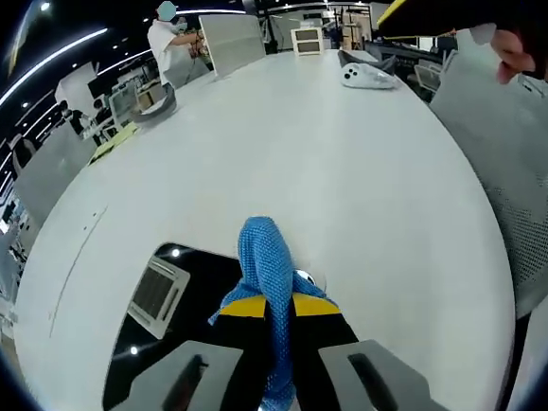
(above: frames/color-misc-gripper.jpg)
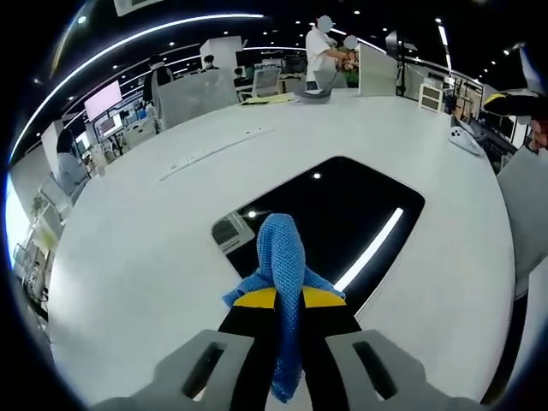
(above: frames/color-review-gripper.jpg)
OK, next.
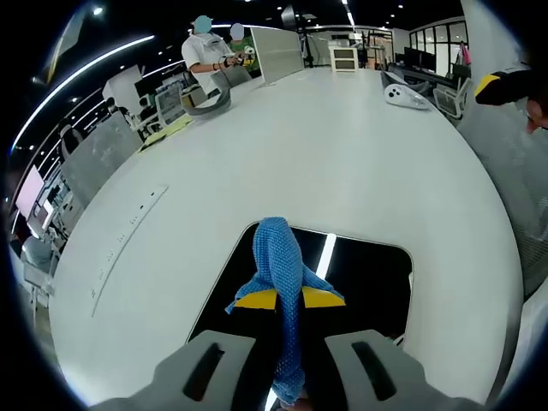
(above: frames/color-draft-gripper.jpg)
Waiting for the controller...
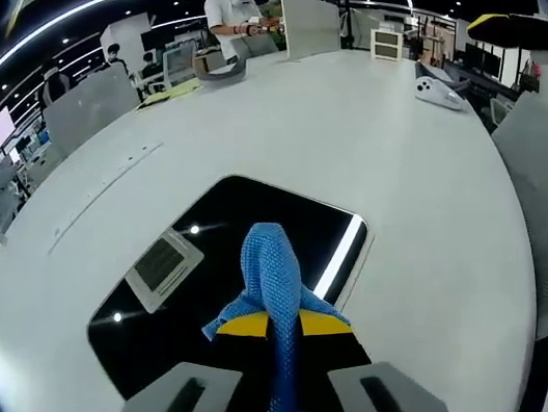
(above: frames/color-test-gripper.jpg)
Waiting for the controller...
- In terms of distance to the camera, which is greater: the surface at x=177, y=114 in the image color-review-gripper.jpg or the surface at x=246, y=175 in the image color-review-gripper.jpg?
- the surface at x=177, y=114 in the image color-review-gripper.jpg
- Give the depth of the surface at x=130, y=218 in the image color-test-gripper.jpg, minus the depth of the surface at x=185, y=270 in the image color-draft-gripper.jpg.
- 6.3 cm
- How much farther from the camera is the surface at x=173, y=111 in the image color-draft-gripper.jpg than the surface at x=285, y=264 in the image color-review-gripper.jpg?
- 172.0 cm
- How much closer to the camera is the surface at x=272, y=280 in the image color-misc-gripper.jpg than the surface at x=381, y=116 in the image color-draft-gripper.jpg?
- 21.9 cm
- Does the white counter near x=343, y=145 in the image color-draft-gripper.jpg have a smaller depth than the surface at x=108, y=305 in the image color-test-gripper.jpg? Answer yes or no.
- no
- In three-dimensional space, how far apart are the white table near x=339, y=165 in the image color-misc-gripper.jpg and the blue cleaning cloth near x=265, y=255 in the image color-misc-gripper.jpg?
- 14.9 cm
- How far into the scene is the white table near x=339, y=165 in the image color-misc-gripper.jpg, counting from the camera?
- 21.7 cm
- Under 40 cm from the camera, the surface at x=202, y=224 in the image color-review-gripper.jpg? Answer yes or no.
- yes
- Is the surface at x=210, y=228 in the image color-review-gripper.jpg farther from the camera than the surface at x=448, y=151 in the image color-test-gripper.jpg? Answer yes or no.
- no
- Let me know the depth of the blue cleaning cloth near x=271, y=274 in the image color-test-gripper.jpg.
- 11.4 cm
